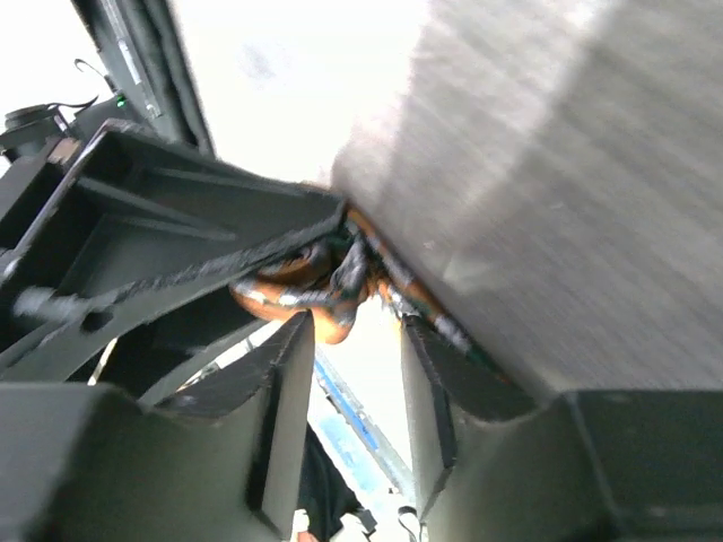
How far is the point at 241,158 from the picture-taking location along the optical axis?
0.25 metres

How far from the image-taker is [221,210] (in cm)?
14.6

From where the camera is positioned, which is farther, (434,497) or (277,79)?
(277,79)

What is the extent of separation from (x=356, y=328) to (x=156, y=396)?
0.10m

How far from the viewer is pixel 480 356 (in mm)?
130

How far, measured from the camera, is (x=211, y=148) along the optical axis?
0.963 feet

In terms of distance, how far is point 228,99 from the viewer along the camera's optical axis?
0.21 m

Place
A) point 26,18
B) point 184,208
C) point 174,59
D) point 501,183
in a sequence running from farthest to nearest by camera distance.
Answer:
1. point 26,18
2. point 174,59
3. point 184,208
4. point 501,183

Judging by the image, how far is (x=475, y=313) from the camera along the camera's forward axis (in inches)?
4.83

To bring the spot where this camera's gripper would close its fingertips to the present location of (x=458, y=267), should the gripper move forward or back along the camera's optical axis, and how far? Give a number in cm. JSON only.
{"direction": "back", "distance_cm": 3.2}

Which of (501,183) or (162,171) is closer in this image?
(501,183)

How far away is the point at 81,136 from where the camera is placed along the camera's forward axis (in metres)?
0.46

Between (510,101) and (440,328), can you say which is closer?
(510,101)

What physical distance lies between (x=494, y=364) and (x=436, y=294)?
0.03m

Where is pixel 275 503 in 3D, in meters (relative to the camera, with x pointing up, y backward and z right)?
(-0.048, -0.090, -0.018)

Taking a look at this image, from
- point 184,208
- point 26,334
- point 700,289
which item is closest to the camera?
point 700,289

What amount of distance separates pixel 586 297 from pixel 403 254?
0.213 feet

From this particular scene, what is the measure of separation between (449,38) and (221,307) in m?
0.12

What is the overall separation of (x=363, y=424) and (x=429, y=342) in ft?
0.94

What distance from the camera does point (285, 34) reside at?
131 millimetres

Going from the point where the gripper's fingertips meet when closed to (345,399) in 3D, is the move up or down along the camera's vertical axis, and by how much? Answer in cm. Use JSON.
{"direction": "down", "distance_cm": 9.3}

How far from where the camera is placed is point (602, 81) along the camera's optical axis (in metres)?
0.06

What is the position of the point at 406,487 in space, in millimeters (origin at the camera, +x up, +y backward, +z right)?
(-175, -355, 35)

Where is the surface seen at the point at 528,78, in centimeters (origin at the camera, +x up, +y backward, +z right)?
(3.1, -7.1, 2.7)

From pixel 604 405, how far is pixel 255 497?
0.06 meters

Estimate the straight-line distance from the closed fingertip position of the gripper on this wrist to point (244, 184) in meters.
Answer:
0.06

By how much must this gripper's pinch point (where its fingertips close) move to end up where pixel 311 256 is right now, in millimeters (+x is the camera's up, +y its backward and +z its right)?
(23, -2, -15)
